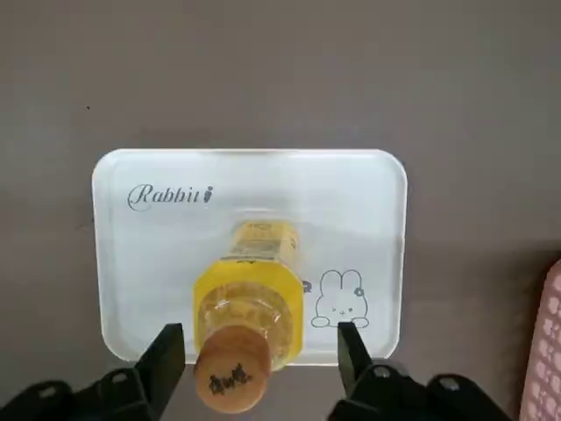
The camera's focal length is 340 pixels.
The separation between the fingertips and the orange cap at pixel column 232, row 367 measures 2.8 cm.
